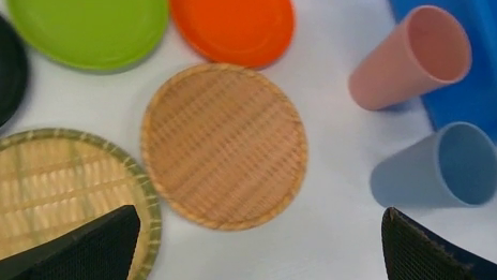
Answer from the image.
Is the lime green plate @ <87, 1> closest to the right or left edge of the photo? left
Nudging the pale blue plastic cup @ <451, 167> so it sits further from the image's vertical centre line means moving it which way, right or left? right
Using clock directions with 12 straight ahead, is the lime green plate @ <87, 1> nearer 9 o'clock or 3 o'clock for someone behind the camera facing the same way? 9 o'clock
Suppose the pink cup @ <432, 33> moved straight down the image without any sideways drift. Would it end up in the left half of the frame? no
